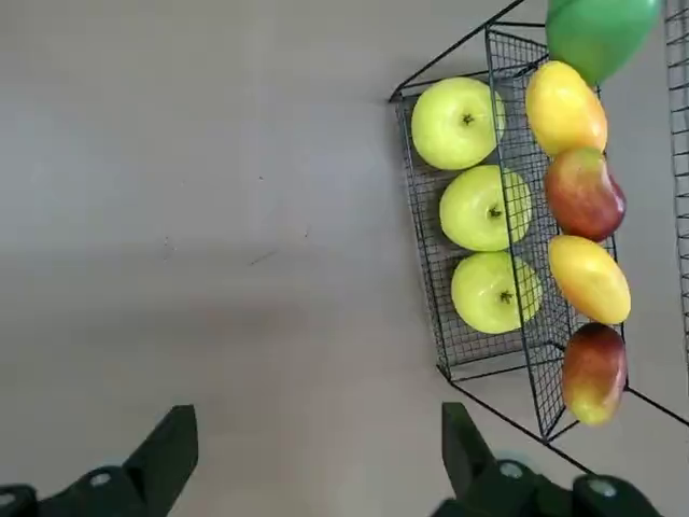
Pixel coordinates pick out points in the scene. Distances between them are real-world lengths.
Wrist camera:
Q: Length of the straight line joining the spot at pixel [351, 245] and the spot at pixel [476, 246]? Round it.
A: Around 0.17 m.
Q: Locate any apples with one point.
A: [484, 208]
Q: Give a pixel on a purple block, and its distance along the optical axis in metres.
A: Purple block not found.
